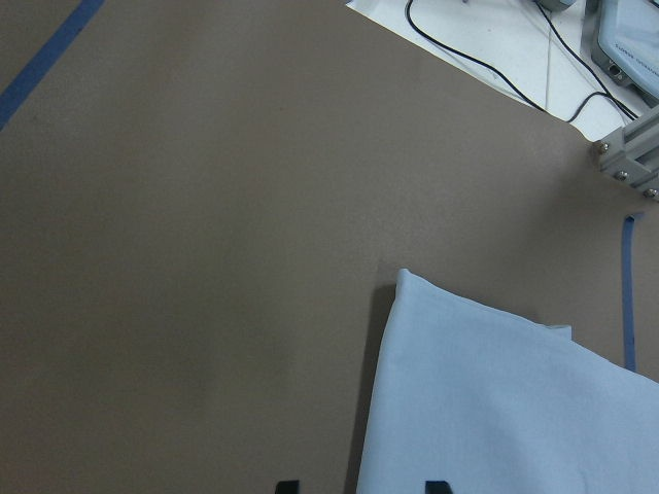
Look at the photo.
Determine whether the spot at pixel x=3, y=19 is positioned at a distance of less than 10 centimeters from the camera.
No

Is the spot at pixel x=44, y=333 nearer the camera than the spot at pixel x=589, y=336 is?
Yes

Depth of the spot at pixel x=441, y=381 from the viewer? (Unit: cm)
26.2 centimeters

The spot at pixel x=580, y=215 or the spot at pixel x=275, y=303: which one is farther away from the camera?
The spot at pixel x=580, y=215

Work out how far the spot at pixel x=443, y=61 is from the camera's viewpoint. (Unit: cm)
36.7 centimeters

